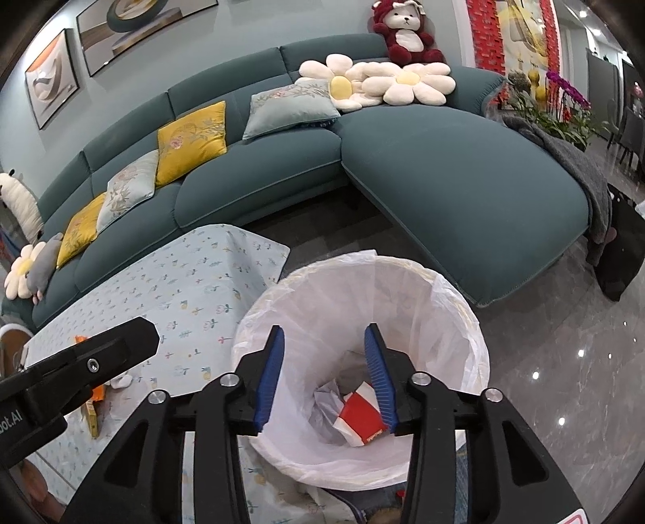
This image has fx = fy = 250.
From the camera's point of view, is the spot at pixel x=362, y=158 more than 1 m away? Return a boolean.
False
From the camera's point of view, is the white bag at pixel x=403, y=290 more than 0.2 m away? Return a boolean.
True
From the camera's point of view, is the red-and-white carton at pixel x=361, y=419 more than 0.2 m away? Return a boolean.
True
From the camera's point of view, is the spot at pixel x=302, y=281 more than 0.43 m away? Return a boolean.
False
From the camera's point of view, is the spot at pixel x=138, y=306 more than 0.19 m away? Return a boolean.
True
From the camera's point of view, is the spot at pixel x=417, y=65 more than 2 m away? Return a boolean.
False
